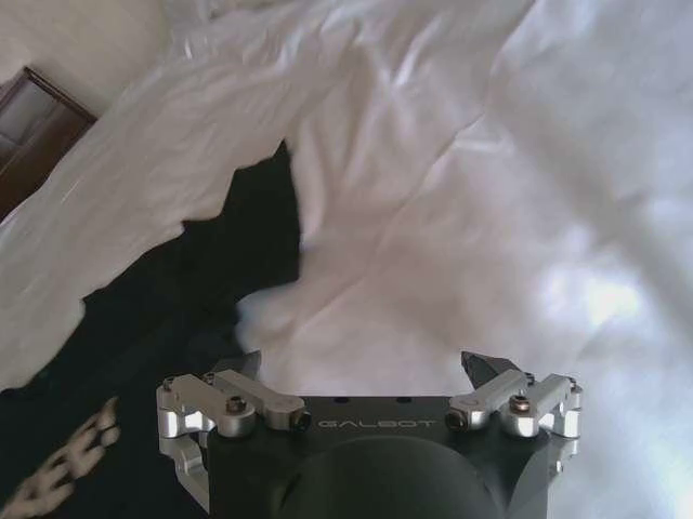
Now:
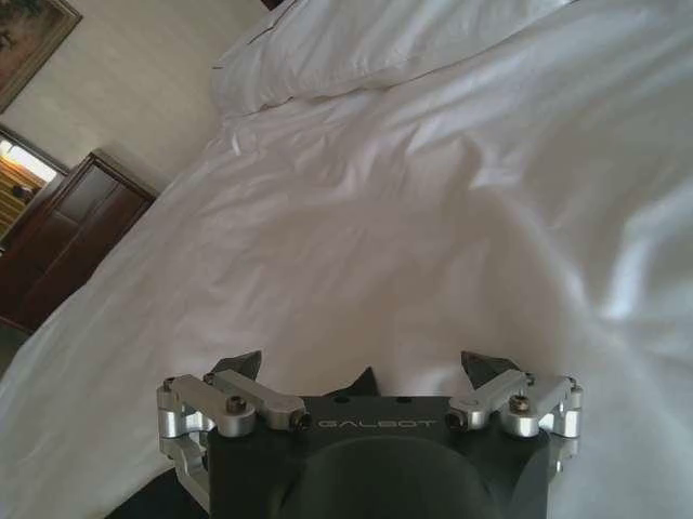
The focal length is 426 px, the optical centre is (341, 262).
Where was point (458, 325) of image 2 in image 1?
[333, 112]
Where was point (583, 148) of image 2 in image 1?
[410, 18]
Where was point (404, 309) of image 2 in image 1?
[308, 115]
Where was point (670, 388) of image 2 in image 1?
[409, 108]
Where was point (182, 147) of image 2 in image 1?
[124, 69]
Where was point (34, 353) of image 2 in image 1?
out of view
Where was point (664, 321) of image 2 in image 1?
[415, 85]
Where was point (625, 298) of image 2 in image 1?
[404, 80]
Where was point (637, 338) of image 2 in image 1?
[404, 94]
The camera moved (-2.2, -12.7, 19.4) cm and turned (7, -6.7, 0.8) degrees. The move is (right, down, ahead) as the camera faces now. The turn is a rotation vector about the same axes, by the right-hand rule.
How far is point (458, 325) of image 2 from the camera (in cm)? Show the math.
In image 1: (333, 112)
Lens distortion: small
With the camera's turn undone = (333, 112) rotated by (-7, 6.7, -0.8) degrees = (381, 168)
Disparity in y = 168 - 325 = -157 px
Pixels from centre = 168 - 262 = -94 px
Depth = (focal length * move down - pixels from centre * move ahead) / disparity = (426 * (-12.7) - (-94) * 19.4) / (-157) = (-5410.2 - (-1823.6)) / (-157) = -3586.6 / (-157) = 22.8 cm
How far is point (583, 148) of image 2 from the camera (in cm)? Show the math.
In image 1: (410, 18)
Lens distortion: small
With the camera's turn undone = (410, 18) rotated by (-7, 6.7, -0.8) degrees = (454, 77)
Disparity in x = 454 - 583 = -129 px
Pixels from centre = 454 - 341 = 113 px
Depth = (focal length * move right - pixels from centre * move ahead) / disparity = (426 * (-2.2) - 113 * 19.4) / (-129) = (-937.2 - 2192.2) / (-129) = -3129.4 / (-129) = 24.3 cm
